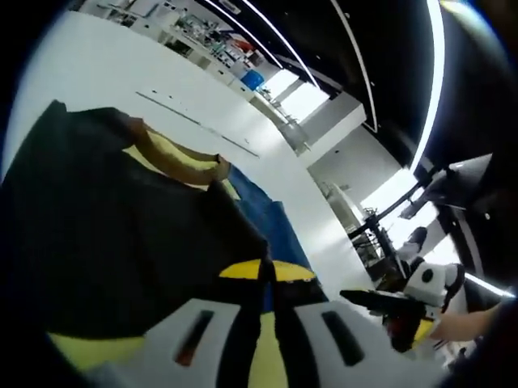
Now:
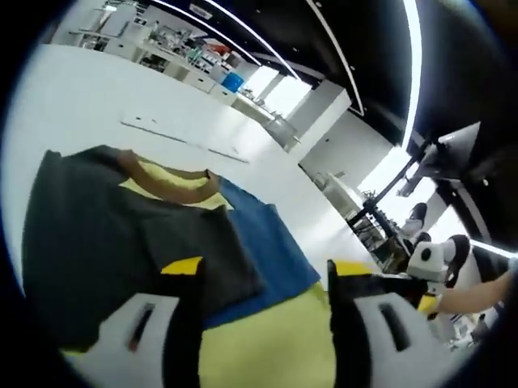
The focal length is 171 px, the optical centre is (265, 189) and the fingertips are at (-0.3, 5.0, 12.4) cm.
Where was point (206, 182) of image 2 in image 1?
[215, 166]
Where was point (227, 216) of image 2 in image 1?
[234, 205]
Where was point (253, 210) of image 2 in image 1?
[260, 204]
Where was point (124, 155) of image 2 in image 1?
[132, 122]
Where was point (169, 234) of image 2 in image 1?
[165, 211]
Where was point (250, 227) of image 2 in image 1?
[256, 221]
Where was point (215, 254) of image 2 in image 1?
[213, 242]
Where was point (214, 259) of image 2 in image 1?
[213, 248]
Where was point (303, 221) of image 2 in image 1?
[308, 224]
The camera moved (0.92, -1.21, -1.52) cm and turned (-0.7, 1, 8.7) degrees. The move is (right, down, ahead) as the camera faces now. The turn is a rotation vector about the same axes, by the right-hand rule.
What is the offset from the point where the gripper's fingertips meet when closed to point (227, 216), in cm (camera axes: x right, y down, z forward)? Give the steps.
In image 1: (234, 205)
Lens distortion: small
With the camera's turn undone = (234, 205) rotated by (0.7, -1, -8.7) degrees = (234, 208)
Parallax in y = 208 - 216 = -8 px, too small to triangulate
Estimated depth ≈ 19.2 cm
Right of the camera = (x - centre x) · depth / focal length = (227 - 265) · 19.2 / 171 = -4.3 cm
Down from the camera = (y - centre y) · depth / focal length = (216 - 189) · 19.2 / 171 = 3.0 cm
Offset = (right, down, depth) - fingertips = (-4.3, 3.0, 19.2) - (-0.3, 5.0, 12.4) = (-4.0, -2.0, 6.8) cm
If I closed now, would that point be between the fingertips? no
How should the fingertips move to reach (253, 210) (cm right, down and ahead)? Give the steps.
In image 1: (260, 204)
Lens distortion: small
With the camera's turn undone = (260, 204) rotated by (0.7, -1, -8.7) degrees = (259, 203)
Parallax in y = 203 - 210 = -7 px, too small to triangulate
Estimated depth ≈ 25.9 cm
Right of the camera = (x - centre x) · depth / focal length = (253 - 265) · 25.9 / 171 = -1.8 cm
Down from the camera = (y - centre y) · depth / focal length = (210 - 189) · 25.9 / 171 = 3.2 cm
Offset = (right, down, depth) - fingertips = (-1.8, 3.2, 25.9) - (-0.3, 5.0, 12.4) = (-1.5, -1.8, 13.5) cm
If I closed now, would that point be between the fingertips? no
